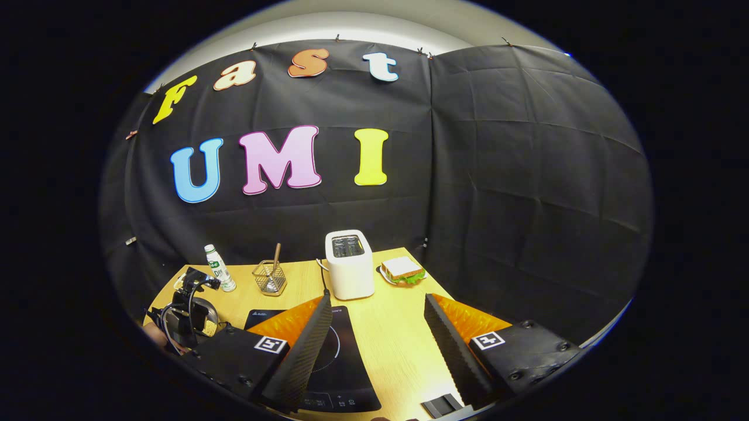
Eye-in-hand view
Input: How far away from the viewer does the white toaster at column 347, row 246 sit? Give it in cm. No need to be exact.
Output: 56 cm
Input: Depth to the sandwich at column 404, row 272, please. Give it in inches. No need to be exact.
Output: 22 in
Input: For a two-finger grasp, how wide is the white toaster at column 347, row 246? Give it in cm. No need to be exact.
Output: 12 cm
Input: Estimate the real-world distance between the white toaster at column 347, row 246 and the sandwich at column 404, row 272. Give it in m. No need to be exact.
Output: 0.20 m
